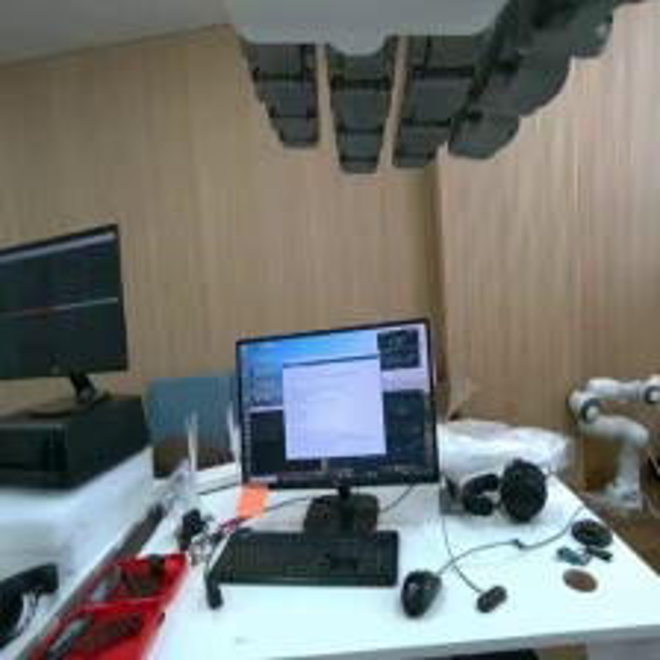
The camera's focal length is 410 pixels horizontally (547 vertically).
### What is the distance between the camera and point <322, 481>? Round it.
109 cm

### What's the distance from my viewpoint to point <537, 522>? Round it.
98 cm

### Is point <573, 290> nearer to the point the photo was taken from than point <69, 452>?
No

### How far does point <355, 390> lie from the point of view of this shot? Round it.
109 cm

### Relative to the camera, is point <98, 266> nearer than point <181, 346>?
Yes

### I'm wondering how far point <573, 290> is from point <355, 390>. Round it.
204 cm

